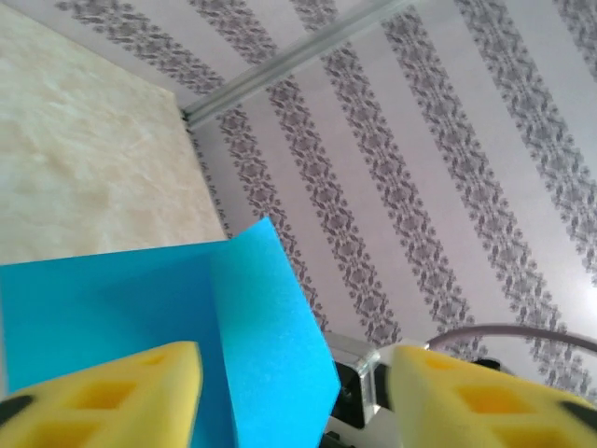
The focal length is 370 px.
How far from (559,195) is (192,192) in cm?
65.8

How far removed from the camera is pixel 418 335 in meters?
0.716

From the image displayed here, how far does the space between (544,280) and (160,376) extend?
29.48 inches

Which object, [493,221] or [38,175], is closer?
[38,175]

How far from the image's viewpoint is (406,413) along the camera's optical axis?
8.0 centimetres

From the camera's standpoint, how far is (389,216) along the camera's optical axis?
2.389 ft

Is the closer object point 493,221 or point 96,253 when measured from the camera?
point 96,253

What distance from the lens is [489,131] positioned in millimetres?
671

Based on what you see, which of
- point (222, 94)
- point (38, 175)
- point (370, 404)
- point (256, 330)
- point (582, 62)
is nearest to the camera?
point (256, 330)

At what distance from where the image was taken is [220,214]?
0.834 metres

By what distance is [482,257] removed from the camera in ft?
2.222

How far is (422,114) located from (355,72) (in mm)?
159

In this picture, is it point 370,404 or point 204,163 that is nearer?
point 370,404

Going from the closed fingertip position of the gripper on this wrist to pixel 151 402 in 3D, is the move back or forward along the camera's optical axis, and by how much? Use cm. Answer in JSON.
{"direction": "back", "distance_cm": 3.0}

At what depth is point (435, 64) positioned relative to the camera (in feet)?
2.286

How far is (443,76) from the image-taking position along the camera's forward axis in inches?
27.27

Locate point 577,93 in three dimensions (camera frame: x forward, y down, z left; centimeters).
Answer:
(63.1, -23.2, -49.6)

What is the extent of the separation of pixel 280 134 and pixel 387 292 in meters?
0.399

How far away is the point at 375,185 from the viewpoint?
0.735 m

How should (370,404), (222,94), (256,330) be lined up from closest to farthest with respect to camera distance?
1. (256,330)
2. (370,404)
3. (222,94)

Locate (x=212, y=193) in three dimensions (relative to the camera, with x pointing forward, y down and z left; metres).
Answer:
(0.840, -0.077, 0.183)

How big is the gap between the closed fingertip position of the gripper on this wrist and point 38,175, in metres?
0.418

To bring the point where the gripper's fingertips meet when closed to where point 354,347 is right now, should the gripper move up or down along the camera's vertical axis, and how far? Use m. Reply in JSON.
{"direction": "down", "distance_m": 0.026}

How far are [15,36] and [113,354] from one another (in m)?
0.505

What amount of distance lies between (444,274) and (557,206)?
225 mm

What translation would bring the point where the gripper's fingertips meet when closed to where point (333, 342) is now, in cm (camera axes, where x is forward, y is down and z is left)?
(9.4, 2.5, -2.0)

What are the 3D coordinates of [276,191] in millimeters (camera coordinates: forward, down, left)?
(798, -77, 34)
